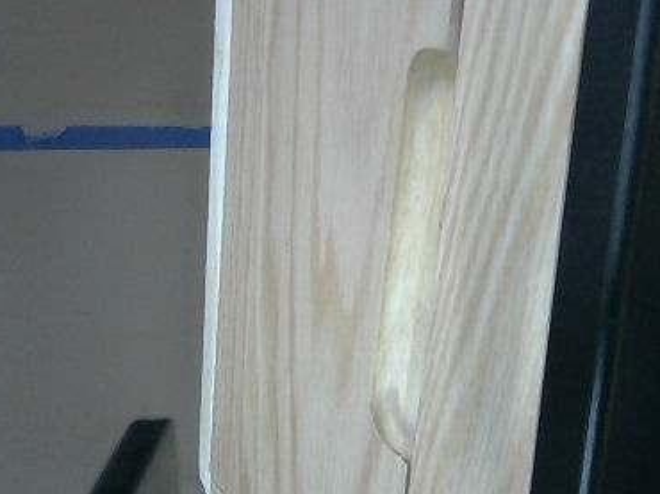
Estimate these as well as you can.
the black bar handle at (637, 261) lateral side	right
